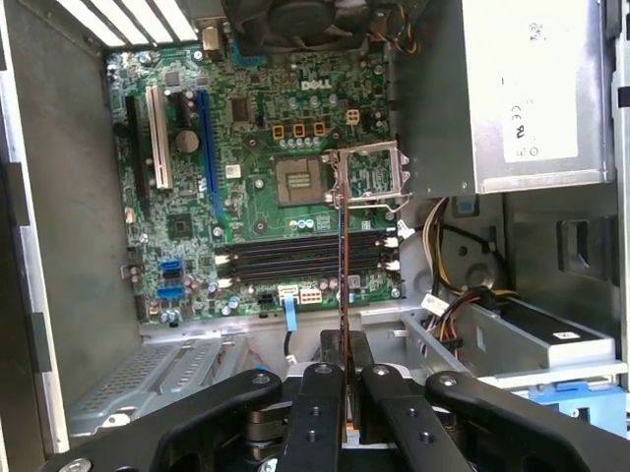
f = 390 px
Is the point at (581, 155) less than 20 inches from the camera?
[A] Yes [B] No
[A] Yes
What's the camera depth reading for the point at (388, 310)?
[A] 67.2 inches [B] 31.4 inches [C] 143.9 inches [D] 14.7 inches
[D] 14.7 inches
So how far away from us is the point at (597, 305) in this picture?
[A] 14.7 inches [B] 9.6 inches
[B] 9.6 inches
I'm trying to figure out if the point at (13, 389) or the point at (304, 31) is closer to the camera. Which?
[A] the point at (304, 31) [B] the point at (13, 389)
[B] the point at (13, 389)
